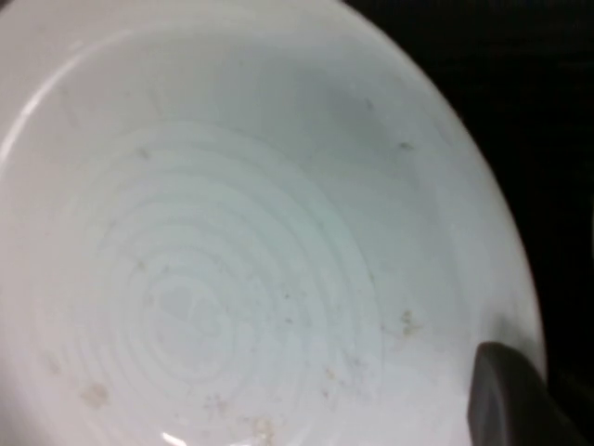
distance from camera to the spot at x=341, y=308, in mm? 143
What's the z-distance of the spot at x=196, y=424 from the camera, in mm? 165
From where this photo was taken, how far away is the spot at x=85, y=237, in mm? 176
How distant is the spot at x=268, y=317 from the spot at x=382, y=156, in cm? 5.2
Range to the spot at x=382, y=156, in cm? 13.8
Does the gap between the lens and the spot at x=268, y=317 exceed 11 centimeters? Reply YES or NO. YES
